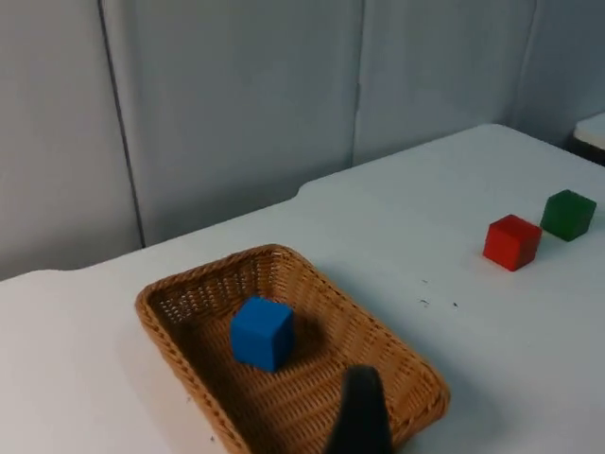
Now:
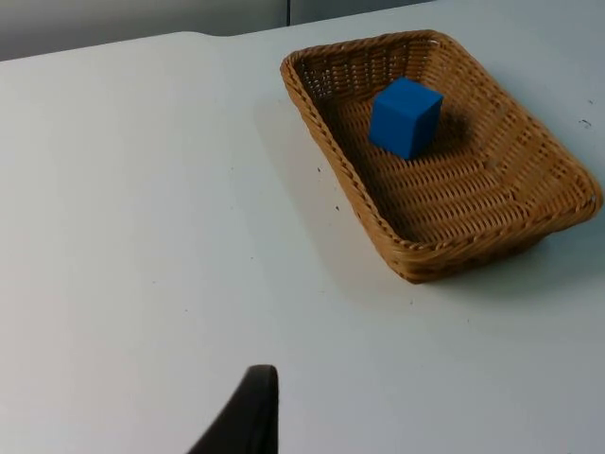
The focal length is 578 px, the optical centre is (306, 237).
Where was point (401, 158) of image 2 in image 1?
[267, 372]
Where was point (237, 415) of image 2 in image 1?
on the gripper
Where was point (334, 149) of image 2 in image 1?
[196, 387]
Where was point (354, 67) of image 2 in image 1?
[208, 288]
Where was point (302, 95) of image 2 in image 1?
[159, 331]
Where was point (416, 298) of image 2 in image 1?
out of view
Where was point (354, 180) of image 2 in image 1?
[220, 417]
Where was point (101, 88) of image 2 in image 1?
out of view
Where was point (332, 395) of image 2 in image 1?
out of view
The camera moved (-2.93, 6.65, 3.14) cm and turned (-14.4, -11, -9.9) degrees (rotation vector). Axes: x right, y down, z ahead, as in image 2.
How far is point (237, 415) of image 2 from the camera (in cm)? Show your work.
Match in image 1: it moves with the camera, so can't triangulate
Depth by eye ≈ 9.1 cm
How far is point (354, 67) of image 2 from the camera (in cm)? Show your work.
Match in image 1: (208, 288)
Lens distortion: small
Corrected for the turn = (208, 288) rotated by (14.4, 11, 9.9) degrees = (325, 134)
Shift in y = 134 - 67 = 67 px
Pixels from centre = 134 - 237 = -103 px
Depth = (focal length · move down - pixels from centre · move ahead) / shift = (578 · 6.65 - (-103) · 3.14) / 67 = (3843.7 - (-323.42)) / 67 = 4167.12 / 67 = 62.2 cm
